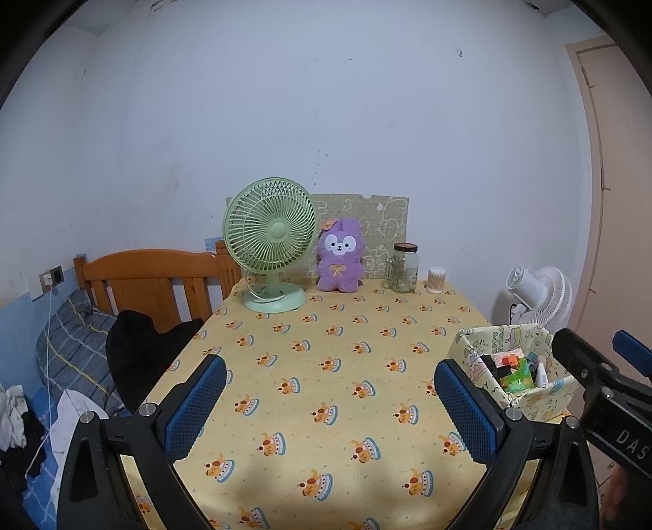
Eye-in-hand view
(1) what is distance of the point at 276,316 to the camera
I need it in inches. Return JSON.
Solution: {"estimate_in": 23.6}
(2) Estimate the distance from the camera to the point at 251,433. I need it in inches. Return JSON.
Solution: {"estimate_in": 11.2}
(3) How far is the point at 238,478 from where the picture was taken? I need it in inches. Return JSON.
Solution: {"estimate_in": 8.4}
